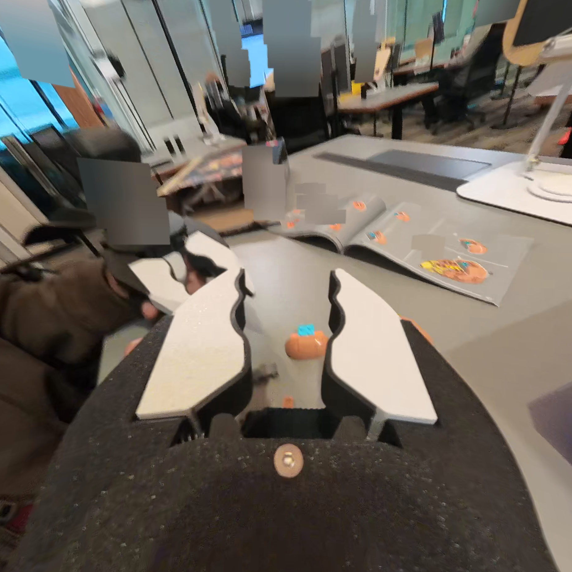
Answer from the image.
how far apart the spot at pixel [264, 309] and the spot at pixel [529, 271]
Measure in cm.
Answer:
29 cm
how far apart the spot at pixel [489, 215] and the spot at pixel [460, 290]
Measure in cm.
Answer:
17 cm
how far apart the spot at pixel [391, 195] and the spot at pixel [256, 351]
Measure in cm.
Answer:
38 cm
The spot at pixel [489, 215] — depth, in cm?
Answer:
34 cm
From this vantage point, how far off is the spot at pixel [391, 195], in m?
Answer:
0.45 m
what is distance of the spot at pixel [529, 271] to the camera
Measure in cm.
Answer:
26 cm
